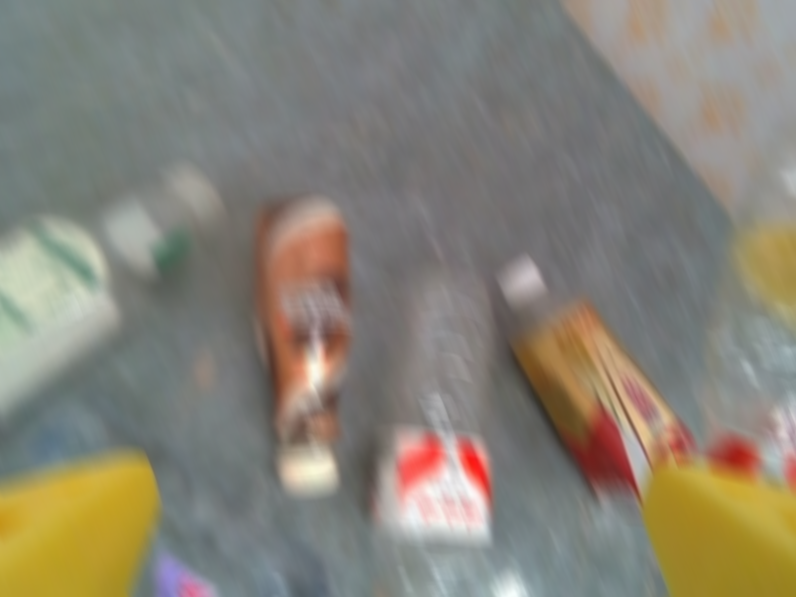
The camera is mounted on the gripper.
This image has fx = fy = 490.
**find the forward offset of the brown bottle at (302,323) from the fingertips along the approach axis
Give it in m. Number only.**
0.169

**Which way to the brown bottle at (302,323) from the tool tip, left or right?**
left

